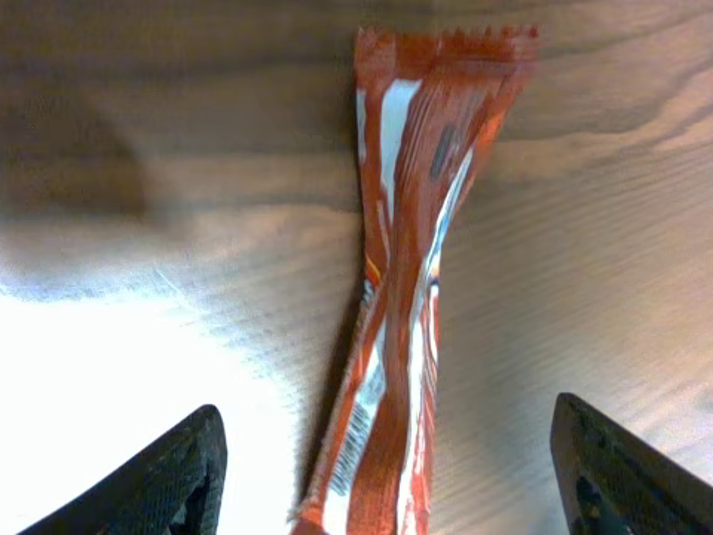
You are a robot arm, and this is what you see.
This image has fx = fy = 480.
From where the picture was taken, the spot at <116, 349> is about 13.3cm away.
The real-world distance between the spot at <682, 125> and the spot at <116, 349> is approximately 26.9cm.
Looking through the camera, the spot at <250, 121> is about 13.4cm away.
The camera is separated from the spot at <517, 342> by 21.5cm.
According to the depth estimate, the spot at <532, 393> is 23.1cm from the camera.
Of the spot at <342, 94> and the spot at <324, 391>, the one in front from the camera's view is the spot at <342, 94>.
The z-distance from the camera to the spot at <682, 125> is 23.5cm.
